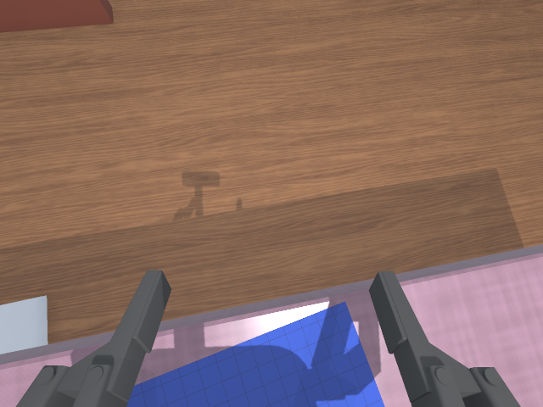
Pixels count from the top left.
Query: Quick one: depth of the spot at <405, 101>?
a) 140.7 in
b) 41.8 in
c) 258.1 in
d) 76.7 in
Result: b) 41.8 in
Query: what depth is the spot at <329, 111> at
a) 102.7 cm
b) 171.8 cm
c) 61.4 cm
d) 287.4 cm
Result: a) 102.7 cm
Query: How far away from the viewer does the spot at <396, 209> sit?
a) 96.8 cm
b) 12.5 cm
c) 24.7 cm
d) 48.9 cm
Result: a) 96.8 cm
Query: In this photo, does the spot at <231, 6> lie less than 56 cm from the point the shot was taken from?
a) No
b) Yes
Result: a) No
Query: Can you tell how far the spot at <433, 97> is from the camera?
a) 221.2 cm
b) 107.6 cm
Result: b) 107.6 cm
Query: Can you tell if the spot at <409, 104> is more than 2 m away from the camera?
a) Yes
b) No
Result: b) No
